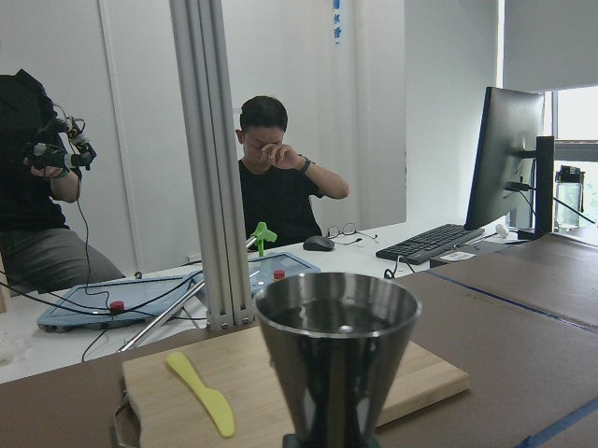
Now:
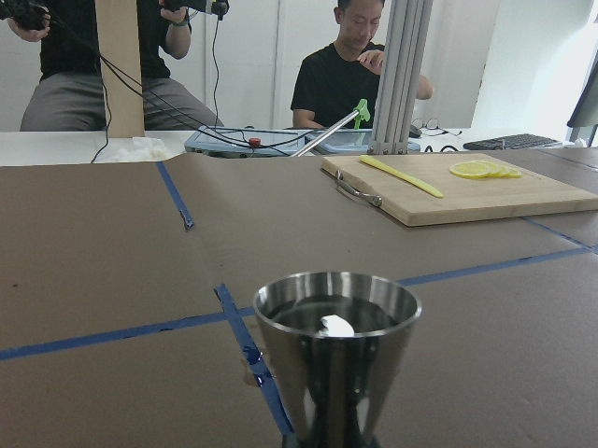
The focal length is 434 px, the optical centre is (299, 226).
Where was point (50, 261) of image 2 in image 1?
out of view
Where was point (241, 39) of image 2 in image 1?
[160, 163]
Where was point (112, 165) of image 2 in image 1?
out of view
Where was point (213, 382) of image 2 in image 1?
out of view
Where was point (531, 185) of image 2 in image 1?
hidden
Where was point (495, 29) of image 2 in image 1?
[407, 119]
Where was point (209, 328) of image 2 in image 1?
out of view
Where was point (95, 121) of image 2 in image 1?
out of view
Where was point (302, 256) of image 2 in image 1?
out of view
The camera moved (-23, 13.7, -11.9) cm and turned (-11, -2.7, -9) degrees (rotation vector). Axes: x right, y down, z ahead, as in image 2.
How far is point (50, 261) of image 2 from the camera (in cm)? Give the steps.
In image 1: out of view, so can't triangulate
Estimated depth ≈ 36.1 cm
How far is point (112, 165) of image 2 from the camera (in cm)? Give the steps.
In image 1: out of view, so can't triangulate
Estimated depth ≈ 61.4 cm
